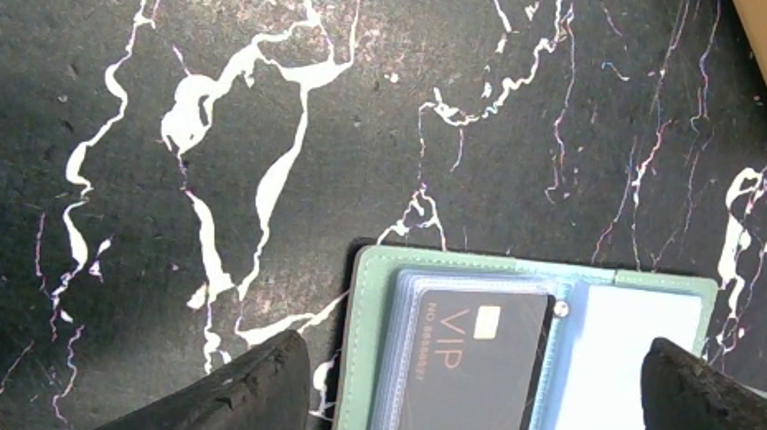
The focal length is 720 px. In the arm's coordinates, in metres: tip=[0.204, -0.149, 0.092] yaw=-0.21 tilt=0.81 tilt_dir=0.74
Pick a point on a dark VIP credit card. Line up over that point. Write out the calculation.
Dark VIP credit card: pixel (457, 392)
Going straight down, the gripper lands at: (338, 272)
Error right in the image ~ 0.033 m
Error up in the image ~ -0.041 m
Image right, in the arm's axes = (cos(yaw), sin(yaw)) = (cos(-0.21), sin(-0.21)) = (0.978, -0.208)
Image up, in the arm's axes = (-sin(yaw), cos(yaw)) = (0.208, 0.978)
Move = error right * image right + error up * image up = 0.033 * (0.978, -0.208) + (-0.041) * (0.208, 0.978) = (0.024, -0.047) m
New position = tip + move = (0.204, -0.149) + (0.024, -0.047) = (0.228, -0.196) m
Length of the move = sqrt(0.024**2 + (-0.047)**2) = 0.053 m
Lined up before the move (within 0.02 m)? 0.053 >= 0.02, so no
